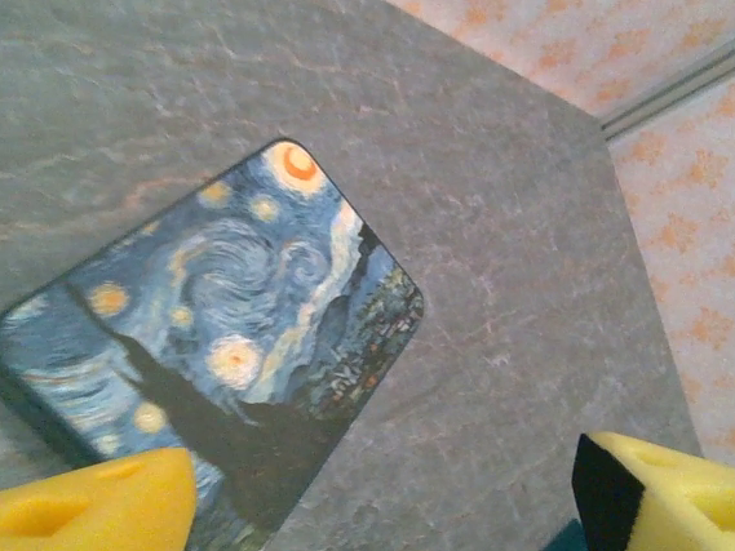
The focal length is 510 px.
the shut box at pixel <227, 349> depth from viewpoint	0.215 m
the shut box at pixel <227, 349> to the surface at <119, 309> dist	0.045 m
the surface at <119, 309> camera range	0.194 m
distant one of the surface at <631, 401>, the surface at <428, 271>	The surface at <631, 401>
